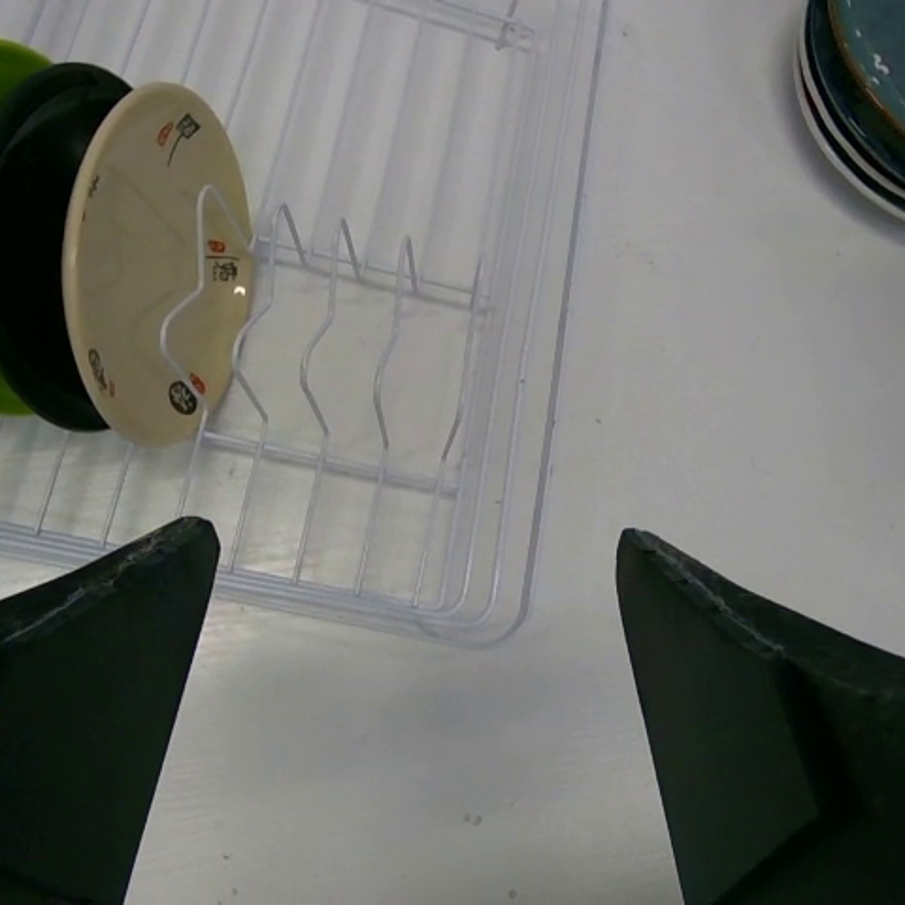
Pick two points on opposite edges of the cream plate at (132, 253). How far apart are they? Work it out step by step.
Real size: about 14.5 cm
Edge pixels: (157, 83), (157, 444)
Size in the image = 444 - 83 = 361 px
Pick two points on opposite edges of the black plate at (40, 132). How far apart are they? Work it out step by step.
Real size: about 12.7 cm
Edge pixels: (29, 406), (54, 66)
Size in the image = sqrt((54 - 29)^2 + (406 - 66)^2) = 341 px
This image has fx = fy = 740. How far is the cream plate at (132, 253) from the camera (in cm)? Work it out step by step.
Distance = focal length * real size / size in the image = 740 * 14.5 / 361 = 29.7 cm
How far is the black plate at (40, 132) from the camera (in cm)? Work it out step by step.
Distance = focal length * real size / size in the image = 740 * 12.7 / 341 = 27.6 cm
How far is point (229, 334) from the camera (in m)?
0.386
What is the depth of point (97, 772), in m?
0.102
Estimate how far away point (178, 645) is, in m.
0.133
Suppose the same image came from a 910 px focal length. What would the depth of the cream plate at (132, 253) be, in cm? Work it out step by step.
Distance = focal length * real size / size in the image = 910 * 14.5 / 361 = 36.6 cm
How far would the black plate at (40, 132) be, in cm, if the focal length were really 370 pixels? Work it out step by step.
Distance = focal length * real size / size in the image = 370 * 12.7 / 341 = 13.8 cm
